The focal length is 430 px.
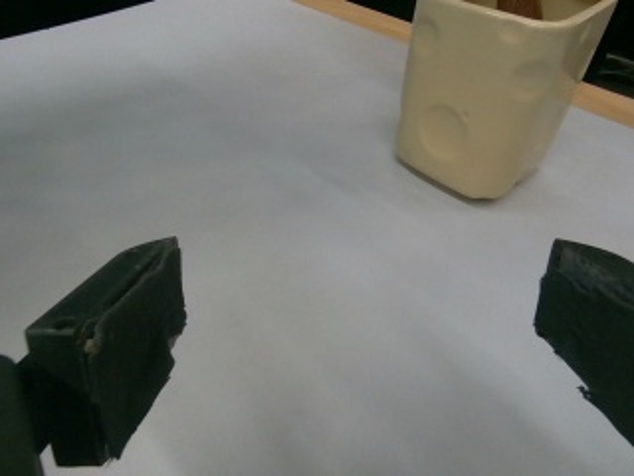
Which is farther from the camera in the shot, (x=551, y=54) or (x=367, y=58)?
(x=367, y=58)

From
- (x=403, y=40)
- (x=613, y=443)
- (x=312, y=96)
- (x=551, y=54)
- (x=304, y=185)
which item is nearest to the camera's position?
(x=613, y=443)

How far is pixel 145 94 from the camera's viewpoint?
1.172ft

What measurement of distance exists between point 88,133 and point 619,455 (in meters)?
0.361

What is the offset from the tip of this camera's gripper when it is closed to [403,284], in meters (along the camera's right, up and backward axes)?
(0.036, -0.016, -0.111)

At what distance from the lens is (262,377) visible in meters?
0.188

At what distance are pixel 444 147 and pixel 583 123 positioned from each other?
0.160 meters

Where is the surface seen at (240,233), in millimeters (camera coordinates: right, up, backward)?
(-44, 3, -248)

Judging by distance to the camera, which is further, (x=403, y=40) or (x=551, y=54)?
(x=403, y=40)

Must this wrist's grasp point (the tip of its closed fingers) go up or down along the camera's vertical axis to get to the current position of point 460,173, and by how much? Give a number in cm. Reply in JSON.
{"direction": "up", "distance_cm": 4.7}

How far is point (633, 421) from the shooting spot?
0.071 m

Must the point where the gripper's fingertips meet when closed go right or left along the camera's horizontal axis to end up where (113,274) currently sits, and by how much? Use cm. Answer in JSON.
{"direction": "left", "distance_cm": 4.4}

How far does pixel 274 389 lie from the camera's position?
18.4 centimetres

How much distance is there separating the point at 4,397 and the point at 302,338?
151 mm

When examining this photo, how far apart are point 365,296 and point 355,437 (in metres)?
0.070

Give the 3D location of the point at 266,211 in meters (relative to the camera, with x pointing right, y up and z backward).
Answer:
(-0.031, 0.016, -0.261)

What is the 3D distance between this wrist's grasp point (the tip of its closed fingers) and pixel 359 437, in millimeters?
93

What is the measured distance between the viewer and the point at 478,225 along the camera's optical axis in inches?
10.04

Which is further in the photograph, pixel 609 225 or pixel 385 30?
pixel 385 30

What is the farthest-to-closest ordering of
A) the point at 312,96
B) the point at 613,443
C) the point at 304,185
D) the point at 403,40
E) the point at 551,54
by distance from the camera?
the point at 403,40
the point at 312,96
the point at 304,185
the point at 551,54
the point at 613,443

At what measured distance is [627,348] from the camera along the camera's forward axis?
7.1 cm

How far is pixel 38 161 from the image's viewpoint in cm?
29.2

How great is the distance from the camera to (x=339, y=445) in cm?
16.9

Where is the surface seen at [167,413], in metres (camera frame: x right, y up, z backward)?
(-0.062, -0.073, -0.177)

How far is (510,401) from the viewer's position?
18.1 cm

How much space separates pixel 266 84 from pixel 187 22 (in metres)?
0.165

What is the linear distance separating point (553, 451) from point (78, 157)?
32.1 cm
